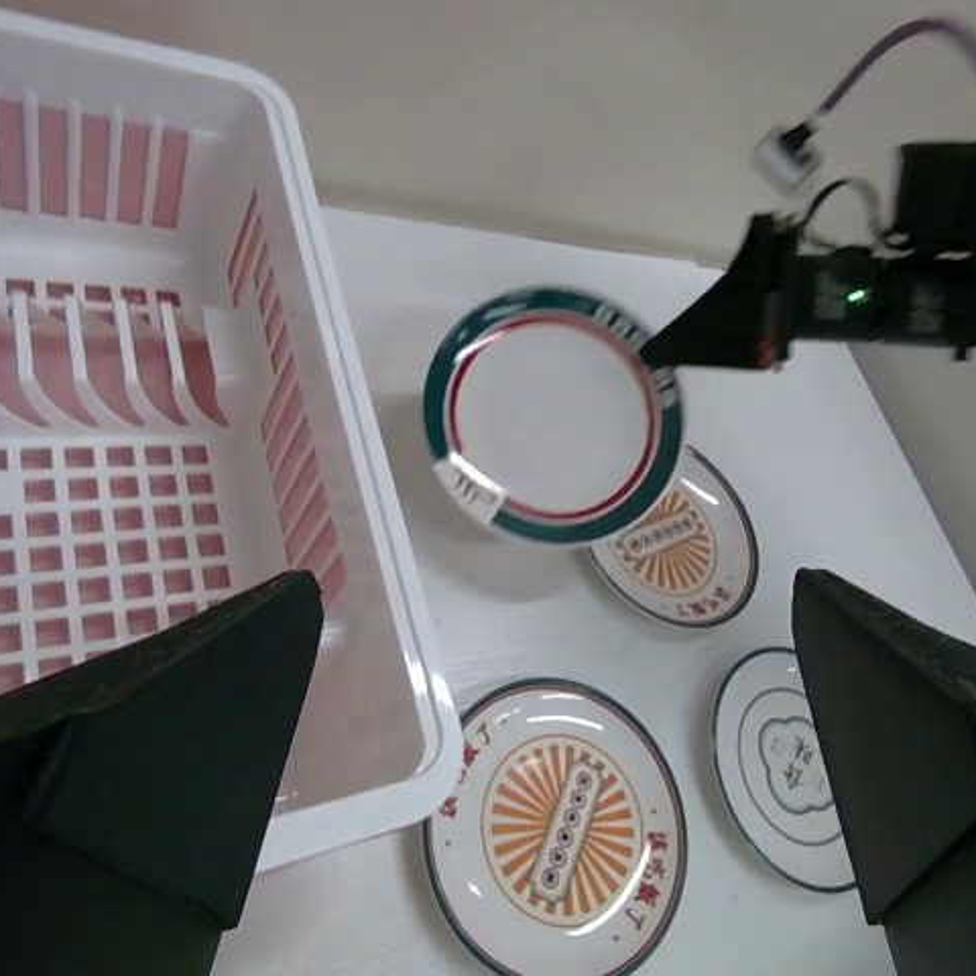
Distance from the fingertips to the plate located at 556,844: 38.3cm.
